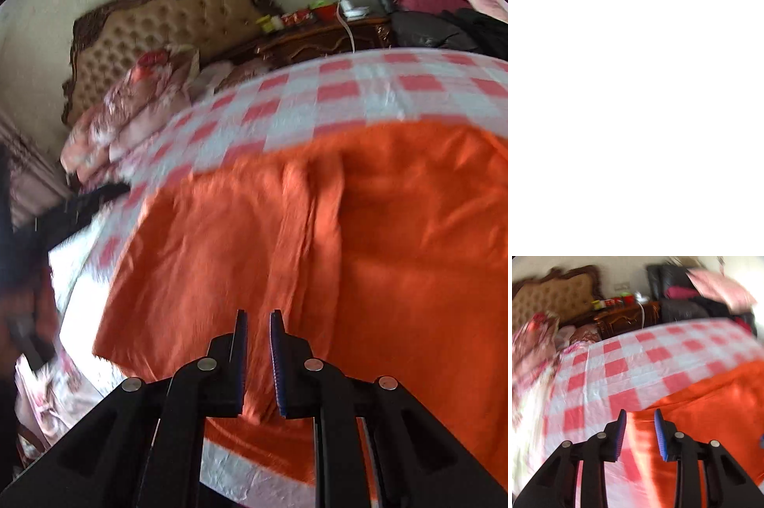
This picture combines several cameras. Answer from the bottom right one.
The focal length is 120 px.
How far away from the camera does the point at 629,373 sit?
274 mm

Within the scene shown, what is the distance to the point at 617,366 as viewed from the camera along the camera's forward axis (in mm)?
299

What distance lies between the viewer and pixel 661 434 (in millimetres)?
84

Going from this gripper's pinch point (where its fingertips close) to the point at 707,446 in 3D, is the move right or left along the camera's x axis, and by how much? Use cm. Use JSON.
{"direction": "right", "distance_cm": 4.5}

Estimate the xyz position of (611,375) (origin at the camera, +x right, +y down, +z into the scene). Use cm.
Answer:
(-6.2, -1.5, 27.9)

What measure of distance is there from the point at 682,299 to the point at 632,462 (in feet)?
3.399

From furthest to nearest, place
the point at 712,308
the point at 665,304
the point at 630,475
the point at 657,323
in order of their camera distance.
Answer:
the point at 657,323 > the point at 665,304 > the point at 712,308 > the point at 630,475

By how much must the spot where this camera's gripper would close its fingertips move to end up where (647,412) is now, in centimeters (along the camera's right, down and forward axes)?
(1.1, 1.5, 6.2)

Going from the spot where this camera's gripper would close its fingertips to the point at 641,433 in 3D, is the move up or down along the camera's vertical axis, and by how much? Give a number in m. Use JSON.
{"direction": "down", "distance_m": 0.043}

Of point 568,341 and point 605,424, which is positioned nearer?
point 605,424

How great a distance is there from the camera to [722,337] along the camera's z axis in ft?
1.081

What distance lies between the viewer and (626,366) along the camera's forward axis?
0.954ft

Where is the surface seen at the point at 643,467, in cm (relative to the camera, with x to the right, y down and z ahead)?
(0.7, 12.3, 14.0)

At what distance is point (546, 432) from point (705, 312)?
0.929m

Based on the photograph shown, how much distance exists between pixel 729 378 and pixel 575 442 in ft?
1.109

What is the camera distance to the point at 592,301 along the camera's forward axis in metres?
0.938

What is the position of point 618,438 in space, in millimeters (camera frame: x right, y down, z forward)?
(-14, 42, 80)

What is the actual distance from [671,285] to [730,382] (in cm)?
109.2

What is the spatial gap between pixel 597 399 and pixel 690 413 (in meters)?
0.183

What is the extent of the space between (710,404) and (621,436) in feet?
0.536

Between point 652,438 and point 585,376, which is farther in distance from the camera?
point 585,376

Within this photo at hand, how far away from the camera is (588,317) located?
104.7 cm

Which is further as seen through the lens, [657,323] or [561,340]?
[657,323]

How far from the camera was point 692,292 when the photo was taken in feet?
2.380

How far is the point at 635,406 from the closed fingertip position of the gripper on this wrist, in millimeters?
85

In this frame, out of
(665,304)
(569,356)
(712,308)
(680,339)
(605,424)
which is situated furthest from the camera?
(665,304)

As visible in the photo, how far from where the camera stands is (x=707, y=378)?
0.717 ft
